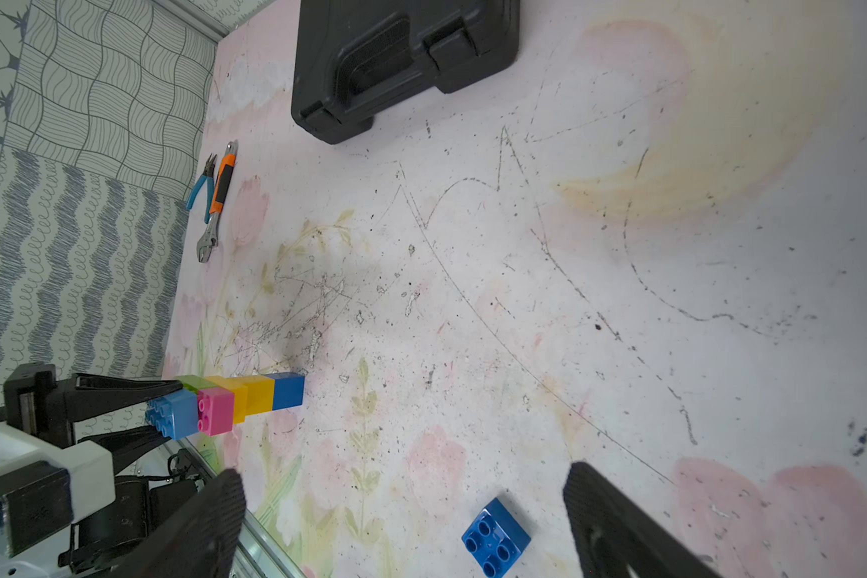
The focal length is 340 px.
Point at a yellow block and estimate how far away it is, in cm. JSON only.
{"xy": [246, 399], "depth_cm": 32.3}
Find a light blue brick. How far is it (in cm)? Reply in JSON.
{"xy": [179, 413], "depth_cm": 28.6}
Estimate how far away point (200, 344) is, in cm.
58.8
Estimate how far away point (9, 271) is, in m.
0.53
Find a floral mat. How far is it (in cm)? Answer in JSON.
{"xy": [601, 259], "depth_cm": 22.1}
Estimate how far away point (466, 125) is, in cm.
29.7
